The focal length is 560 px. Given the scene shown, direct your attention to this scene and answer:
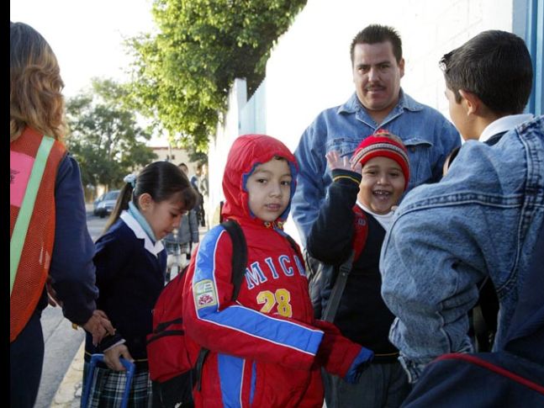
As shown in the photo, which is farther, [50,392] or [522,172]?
[50,392]

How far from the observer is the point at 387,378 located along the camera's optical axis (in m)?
2.23

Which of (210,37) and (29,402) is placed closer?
(29,402)

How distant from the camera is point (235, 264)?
2044 mm

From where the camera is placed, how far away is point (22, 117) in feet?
6.08

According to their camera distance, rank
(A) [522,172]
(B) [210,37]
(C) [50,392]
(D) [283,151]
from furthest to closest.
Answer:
(B) [210,37] > (C) [50,392] > (D) [283,151] > (A) [522,172]

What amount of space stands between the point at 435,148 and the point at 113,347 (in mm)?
1763

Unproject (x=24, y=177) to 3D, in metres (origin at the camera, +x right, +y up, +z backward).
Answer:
(-0.77, 0.08, -1.77)

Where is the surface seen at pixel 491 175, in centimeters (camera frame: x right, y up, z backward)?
(48, 6, -122)

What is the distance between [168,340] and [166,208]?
89 centimetres

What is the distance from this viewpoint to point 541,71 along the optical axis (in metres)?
2.19

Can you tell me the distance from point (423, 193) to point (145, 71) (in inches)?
740

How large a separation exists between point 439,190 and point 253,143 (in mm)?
1143

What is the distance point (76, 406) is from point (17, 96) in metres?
3.09

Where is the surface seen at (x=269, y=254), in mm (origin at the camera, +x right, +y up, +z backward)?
(-10, -194, -2155)

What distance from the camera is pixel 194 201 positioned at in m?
3.17

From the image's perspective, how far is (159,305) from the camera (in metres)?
2.51

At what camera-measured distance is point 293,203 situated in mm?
2815

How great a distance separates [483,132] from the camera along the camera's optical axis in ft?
4.90

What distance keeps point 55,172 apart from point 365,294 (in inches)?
48.7

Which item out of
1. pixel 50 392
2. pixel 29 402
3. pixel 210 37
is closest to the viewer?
pixel 29 402

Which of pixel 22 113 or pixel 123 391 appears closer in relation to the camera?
pixel 22 113

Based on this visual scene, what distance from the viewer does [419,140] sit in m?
2.63
